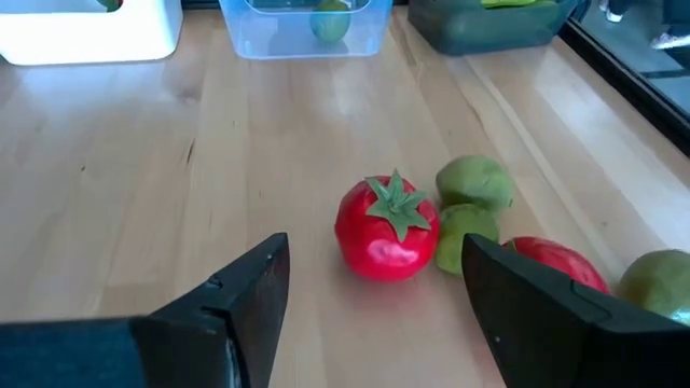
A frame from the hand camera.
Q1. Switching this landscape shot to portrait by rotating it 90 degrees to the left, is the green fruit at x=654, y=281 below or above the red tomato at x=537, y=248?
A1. above

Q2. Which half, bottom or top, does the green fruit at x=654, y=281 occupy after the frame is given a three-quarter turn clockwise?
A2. top

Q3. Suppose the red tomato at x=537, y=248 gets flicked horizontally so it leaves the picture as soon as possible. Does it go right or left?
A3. right

